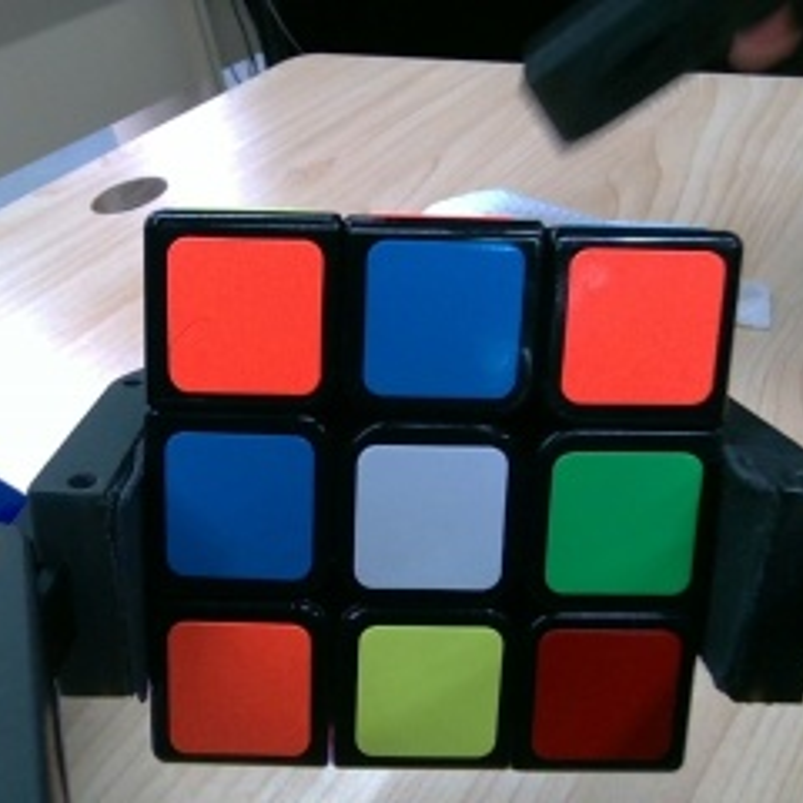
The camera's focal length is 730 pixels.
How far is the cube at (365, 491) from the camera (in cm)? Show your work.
Physical size ~ 6.2 cm
Endpoints: (147, 482), (715, 507)
Size in pixels = sqrt((715 - 147)**2 + (507 - 482)**2) = 569 px
Depth = focal length * physical size / size in pixels = 730 * 6.2 / 569 = 8.0 cm
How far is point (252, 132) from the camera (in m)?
0.495
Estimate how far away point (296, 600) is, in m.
0.082
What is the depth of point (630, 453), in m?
0.078
